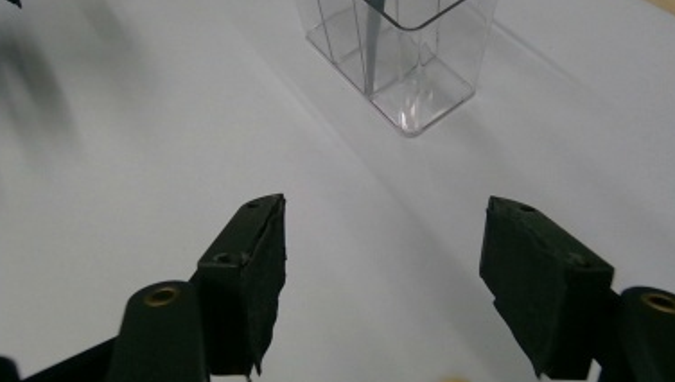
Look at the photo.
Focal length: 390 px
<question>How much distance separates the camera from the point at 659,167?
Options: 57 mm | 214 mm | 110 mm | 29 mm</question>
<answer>214 mm</answer>
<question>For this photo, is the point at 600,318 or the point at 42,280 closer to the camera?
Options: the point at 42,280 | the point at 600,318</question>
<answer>the point at 600,318</answer>
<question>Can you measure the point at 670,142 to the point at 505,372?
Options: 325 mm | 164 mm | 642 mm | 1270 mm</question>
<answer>164 mm</answer>
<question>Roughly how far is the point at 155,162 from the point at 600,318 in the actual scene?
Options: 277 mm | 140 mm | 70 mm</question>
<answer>277 mm</answer>
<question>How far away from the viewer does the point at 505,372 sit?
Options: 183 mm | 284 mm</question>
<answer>183 mm</answer>
